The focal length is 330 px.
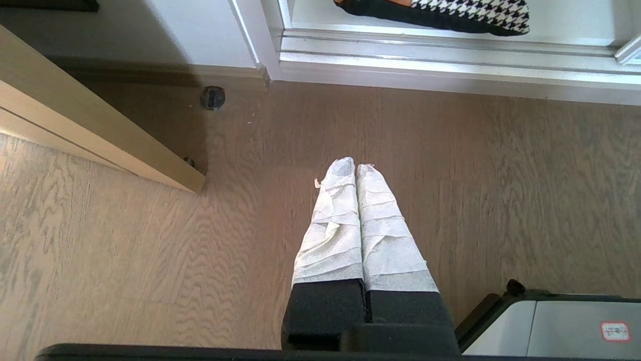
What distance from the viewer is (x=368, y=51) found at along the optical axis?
756 millimetres

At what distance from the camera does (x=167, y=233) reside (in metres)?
0.738

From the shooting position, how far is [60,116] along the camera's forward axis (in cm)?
37.0

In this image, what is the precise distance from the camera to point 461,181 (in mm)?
737

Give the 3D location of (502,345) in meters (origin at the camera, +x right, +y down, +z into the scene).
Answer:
(0.234, 0.208, 0.416)

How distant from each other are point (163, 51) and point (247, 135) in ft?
0.835

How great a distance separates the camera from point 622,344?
1.340 feet

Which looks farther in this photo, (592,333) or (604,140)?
(604,140)

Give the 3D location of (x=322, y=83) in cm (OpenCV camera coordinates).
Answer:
(0.5, -25.2, 81.9)

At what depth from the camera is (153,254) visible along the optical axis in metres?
0.727

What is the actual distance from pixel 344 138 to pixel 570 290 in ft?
1.881

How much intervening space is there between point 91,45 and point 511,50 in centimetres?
94.5

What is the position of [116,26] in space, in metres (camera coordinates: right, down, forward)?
(-0.413, -0.318, 0.655)

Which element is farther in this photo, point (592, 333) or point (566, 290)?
point (566, 290)

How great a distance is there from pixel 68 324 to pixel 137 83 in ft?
1.916

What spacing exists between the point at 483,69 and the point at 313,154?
0.426m

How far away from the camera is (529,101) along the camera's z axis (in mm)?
781

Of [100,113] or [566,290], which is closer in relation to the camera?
[100,113]

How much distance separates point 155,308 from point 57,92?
0.509m

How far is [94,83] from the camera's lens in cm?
84.5

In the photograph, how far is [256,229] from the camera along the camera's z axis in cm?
73.0
